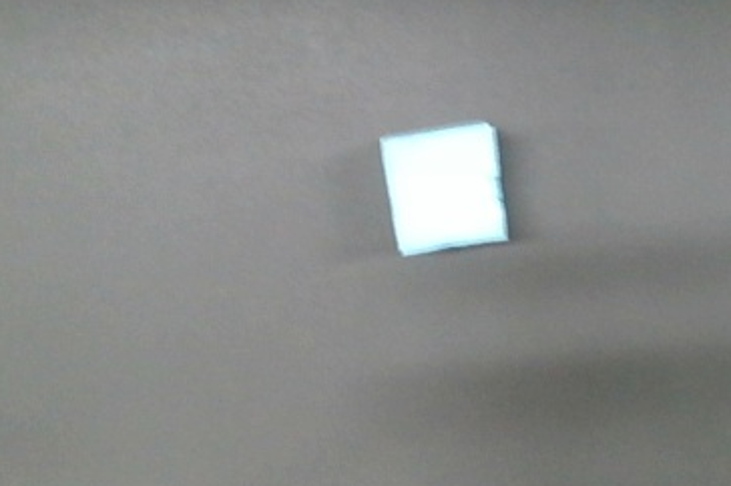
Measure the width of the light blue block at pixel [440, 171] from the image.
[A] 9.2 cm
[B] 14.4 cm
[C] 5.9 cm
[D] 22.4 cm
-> [C] 5.9 cm
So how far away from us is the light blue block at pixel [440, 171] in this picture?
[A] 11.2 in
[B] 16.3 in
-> [B] 16.3 in
